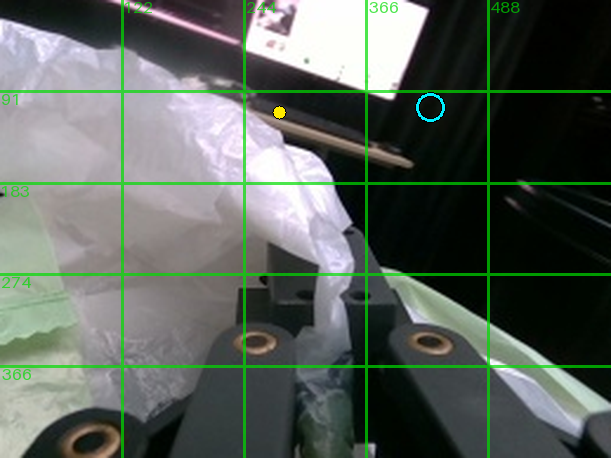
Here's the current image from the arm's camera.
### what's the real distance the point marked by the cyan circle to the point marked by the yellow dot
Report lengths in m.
1.0

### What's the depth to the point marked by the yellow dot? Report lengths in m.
1.7

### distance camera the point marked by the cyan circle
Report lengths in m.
2.4

